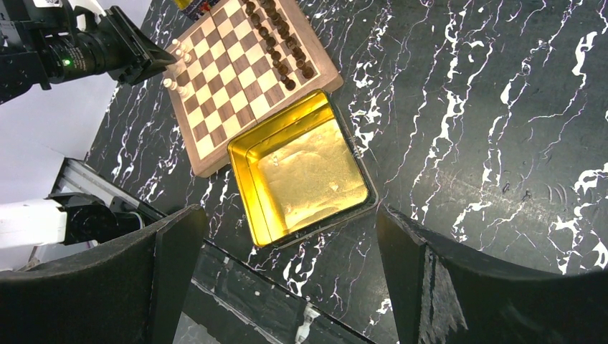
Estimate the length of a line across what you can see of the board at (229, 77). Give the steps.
Physical size ~ 28.7 cm
Opposite edges: (176, 115), (309, 23)
Size in pixels = sqrt((309 - 176)**2 + (115 - 23)**2) = 162 px
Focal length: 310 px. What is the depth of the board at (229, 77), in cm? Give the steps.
Depth = focal length * physical size / size in pixels = 310 * 28.7 / 162 = 54.9 cm
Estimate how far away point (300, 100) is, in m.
0.43
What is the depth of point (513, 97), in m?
0.36
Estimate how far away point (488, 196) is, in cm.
35.7
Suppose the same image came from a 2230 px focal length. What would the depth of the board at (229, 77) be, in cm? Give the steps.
Depth = focal length * physical size / size in pixels = 2230 * 28.7 / 162 = 395.1 cm
